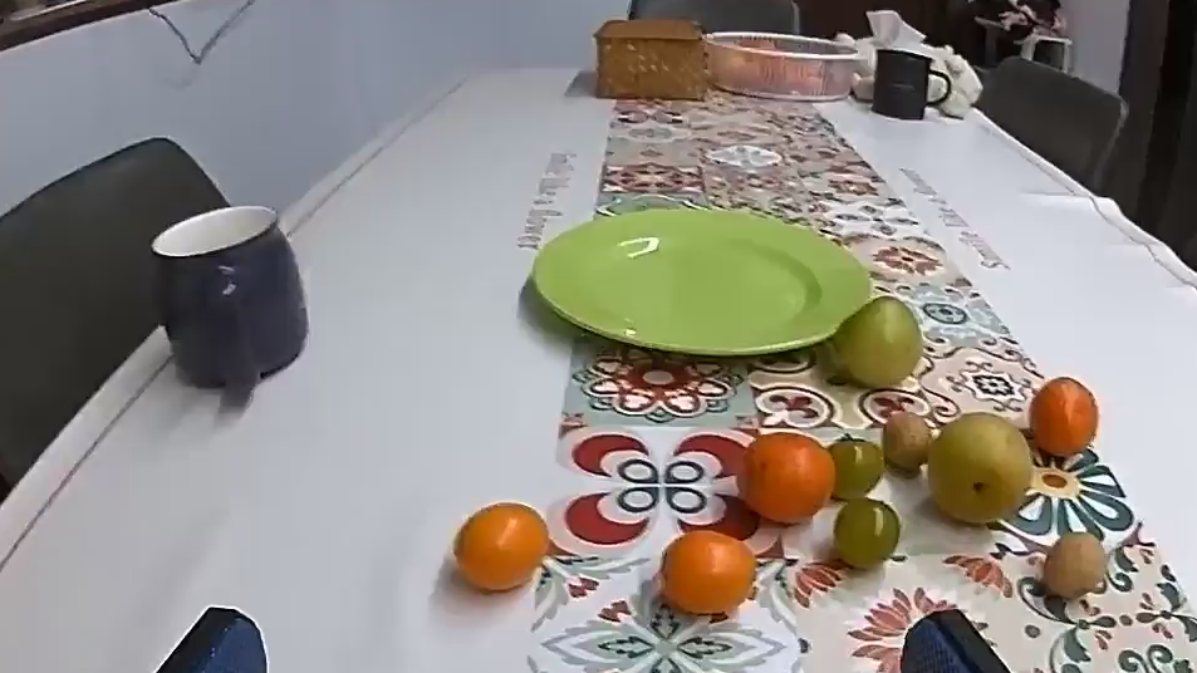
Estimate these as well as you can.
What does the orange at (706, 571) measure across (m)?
0.035 m
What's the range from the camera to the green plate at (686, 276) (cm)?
52.1 cm
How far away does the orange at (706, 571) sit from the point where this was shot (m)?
0.268 m
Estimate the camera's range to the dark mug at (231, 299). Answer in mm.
373 mm
